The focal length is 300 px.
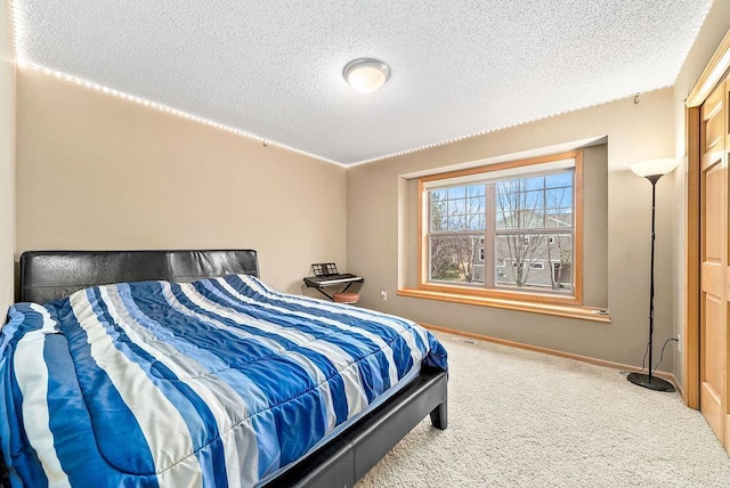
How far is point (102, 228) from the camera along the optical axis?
250 cm

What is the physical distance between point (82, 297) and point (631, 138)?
14.8 feet

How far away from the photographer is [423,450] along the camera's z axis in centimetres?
162

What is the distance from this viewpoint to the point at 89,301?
203 cm

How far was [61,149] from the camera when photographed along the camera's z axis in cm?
233

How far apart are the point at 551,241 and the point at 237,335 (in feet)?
11.0

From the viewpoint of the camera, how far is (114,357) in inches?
46.6

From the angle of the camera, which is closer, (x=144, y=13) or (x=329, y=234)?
(x=144, y=13)

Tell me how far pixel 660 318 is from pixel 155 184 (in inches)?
180

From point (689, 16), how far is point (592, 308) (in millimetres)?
2336

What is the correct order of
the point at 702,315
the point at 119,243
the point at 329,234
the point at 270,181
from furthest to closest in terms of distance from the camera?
the point at 329,234 > the point at 270,181 > the point at 119,243 > the point at 702,315

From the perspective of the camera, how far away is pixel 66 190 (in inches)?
92.1

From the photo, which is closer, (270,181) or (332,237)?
(270,181)

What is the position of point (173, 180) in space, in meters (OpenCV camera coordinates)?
(-1.85, -0.61, 2.91)

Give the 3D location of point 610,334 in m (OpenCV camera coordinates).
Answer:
(2.21, 0.82, 2.71)

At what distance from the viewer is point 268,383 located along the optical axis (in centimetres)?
104

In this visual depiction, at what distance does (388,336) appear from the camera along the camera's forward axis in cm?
160

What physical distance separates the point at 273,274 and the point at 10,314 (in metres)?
2.27

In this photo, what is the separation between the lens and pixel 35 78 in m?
2.24

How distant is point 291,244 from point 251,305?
173 centimetres

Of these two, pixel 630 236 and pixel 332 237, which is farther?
pixel 332 237

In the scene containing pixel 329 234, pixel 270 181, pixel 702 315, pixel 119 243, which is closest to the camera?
pixel 702 315

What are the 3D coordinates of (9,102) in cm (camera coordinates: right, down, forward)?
(-210, -84, 177)
